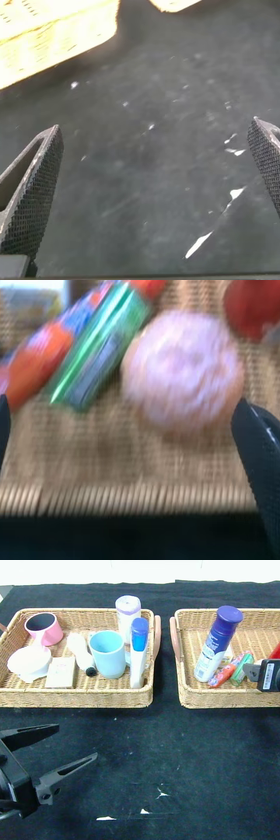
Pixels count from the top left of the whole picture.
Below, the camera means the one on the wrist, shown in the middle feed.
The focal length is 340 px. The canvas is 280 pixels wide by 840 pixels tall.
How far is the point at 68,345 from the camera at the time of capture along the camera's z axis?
21.2 cm

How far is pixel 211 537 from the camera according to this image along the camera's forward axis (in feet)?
0.73

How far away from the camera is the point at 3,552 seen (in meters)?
0.20

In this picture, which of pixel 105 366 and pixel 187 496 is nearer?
pixel 187 496

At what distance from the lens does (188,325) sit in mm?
191

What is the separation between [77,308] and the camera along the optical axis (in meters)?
0.22

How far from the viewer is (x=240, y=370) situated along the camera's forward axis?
19.5 centimetres

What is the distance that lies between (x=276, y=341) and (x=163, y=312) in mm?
83

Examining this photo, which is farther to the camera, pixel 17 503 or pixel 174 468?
pixel 174 468

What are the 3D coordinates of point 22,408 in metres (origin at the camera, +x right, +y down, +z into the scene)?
(-0.081, -0.008, 0.224)

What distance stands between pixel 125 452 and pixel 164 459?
0.086ft

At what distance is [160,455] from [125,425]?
1.23 inches

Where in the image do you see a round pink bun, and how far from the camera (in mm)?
(182, 383), 184 mm

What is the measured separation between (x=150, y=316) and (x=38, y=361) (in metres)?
0.10

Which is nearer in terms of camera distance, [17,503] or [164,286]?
[17,503]

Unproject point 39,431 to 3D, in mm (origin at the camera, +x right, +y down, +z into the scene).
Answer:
(-69, 8, 222)

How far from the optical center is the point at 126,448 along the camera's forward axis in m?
0.23

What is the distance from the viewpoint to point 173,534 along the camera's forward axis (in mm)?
220
